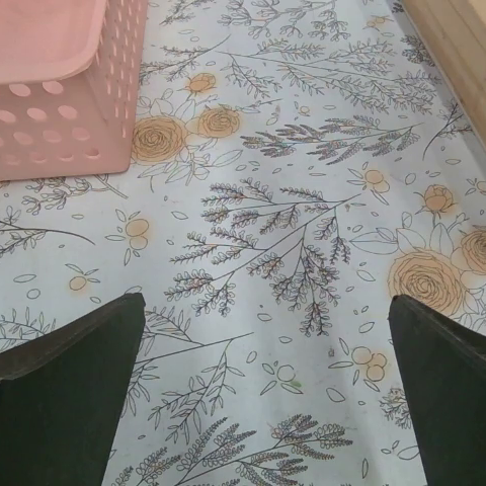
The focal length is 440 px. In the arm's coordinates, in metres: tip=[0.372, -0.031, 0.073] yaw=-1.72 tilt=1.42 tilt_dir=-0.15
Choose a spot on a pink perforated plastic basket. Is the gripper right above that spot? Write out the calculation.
Pink perforated plastic basket: pixel (53, 129)
Spot straight below the gripper: (269, 358)
Gap right in the picture ~ -0.108 m
Gap up in the picture ~ 0.101 m
Picture right, in the arm's axes = (cos(yaw), sin(yaw)) = (cos(-1.72), sin(-1.72)) = (-0.149, -0.989)
Picture up, in the arm's axes = (-sin(yaw), cos(yaw)) = (0.989, -0.149)
Move = gap right * picture right + gap up * picture up = -0.108 * (-0.149, -0.989) + 0.101 * (0.989, -0.149) = (0.116, 0.092) m
Goal = tip + move = (0.372, -0.031) + (0.116, 0.092) = (0.488, 0.061) m
Length of the move = sqrt(0.116**2 + 0.092**2) = 0.148 m
Lined up (within 0.02 m)? 0.148 >= 0.02, so no
